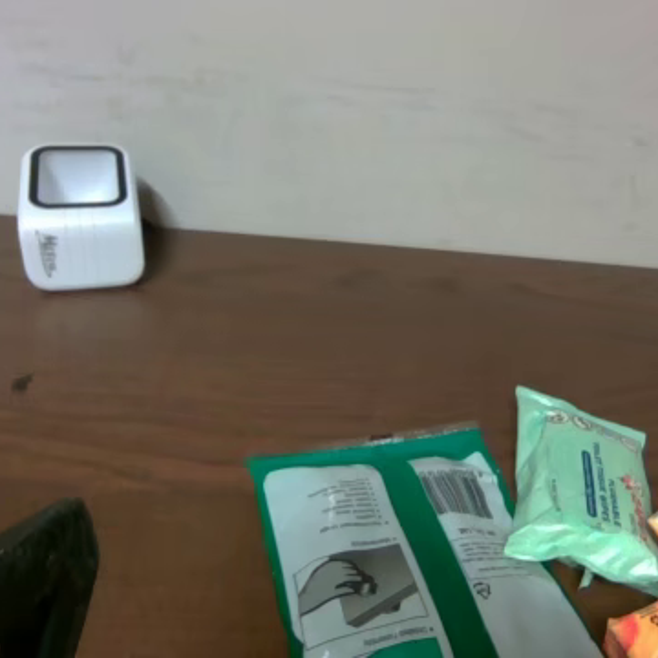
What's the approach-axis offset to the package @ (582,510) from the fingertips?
5.7in.
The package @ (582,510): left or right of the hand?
Right.
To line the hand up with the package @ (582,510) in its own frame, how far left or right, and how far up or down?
3.7in to the right; 4.8in down.
